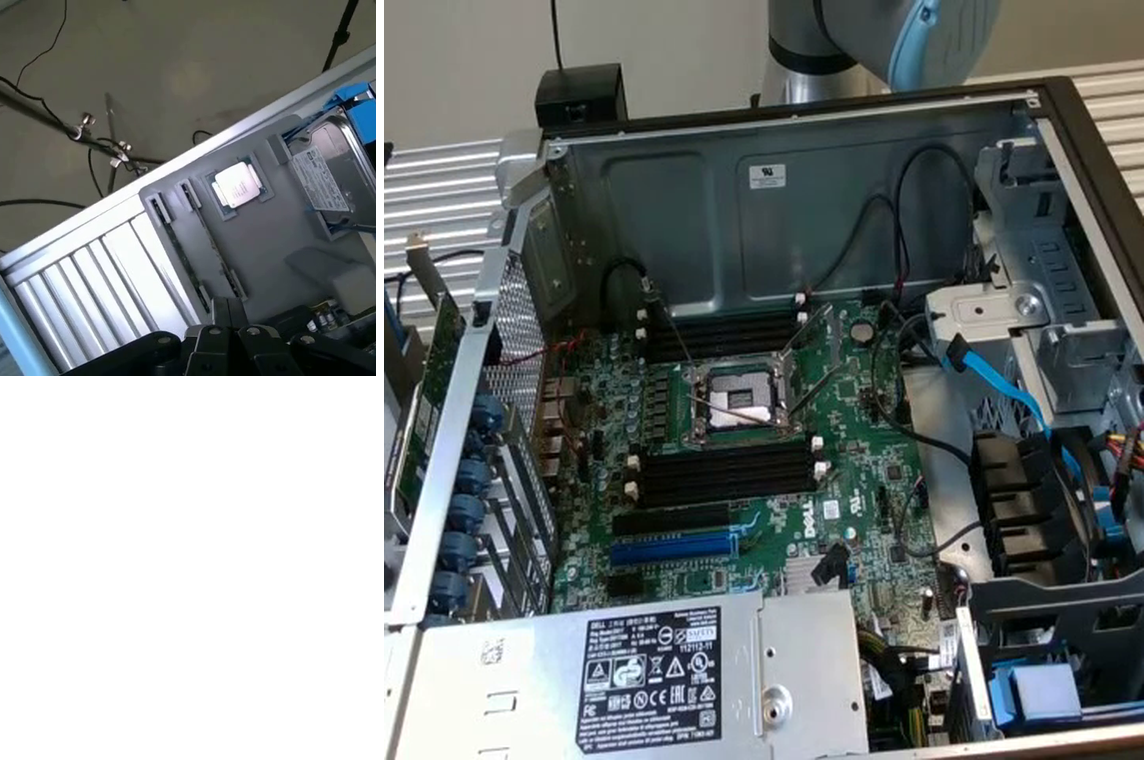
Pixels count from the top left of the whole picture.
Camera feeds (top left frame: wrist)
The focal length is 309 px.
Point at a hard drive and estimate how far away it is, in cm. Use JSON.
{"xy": [344, 184], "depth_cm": 24.5}
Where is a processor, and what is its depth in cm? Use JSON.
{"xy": [238, 187], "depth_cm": 34.0}
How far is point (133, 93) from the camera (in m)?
1.20
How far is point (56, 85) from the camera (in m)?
1.20
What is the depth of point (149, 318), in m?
0.35
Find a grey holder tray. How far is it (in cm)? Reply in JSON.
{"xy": [281, 236], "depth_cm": 35.2}
